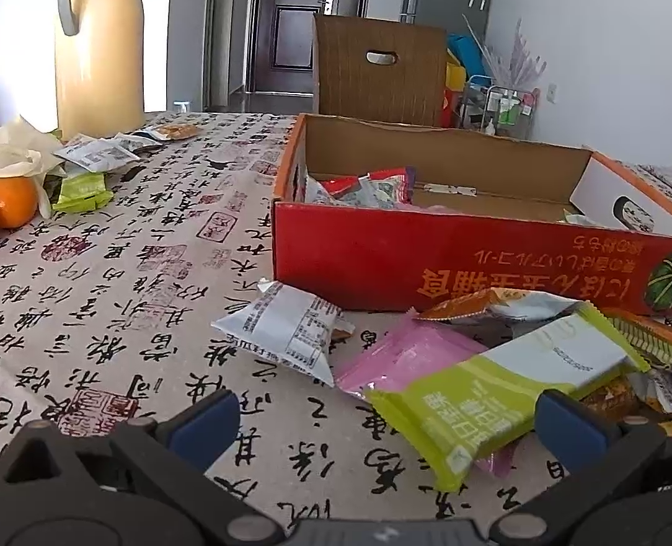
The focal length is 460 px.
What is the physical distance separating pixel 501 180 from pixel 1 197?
497mm

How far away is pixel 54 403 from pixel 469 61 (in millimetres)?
2778

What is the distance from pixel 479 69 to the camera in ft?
7.992

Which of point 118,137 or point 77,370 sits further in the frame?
point 118,137

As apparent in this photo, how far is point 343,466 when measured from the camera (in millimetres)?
192

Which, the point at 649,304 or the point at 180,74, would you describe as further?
the point at 180,74

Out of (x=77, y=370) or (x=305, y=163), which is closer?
(x=77, y=370)

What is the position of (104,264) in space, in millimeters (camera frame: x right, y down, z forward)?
(-173, -7, 316)

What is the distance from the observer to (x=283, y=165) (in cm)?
30.2

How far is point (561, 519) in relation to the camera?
5.6 cm

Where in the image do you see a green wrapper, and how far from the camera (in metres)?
(490, 394), 0.178 metres

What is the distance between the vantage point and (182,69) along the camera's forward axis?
2.771 meters

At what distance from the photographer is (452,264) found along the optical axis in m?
0.267

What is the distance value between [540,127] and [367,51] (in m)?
1.149

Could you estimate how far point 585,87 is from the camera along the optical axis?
151.7cm

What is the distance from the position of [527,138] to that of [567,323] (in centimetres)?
212.3

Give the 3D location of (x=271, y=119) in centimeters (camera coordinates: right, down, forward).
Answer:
(-10.4, -23.9, 69.5)

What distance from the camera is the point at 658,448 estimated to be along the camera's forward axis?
0.070 meters
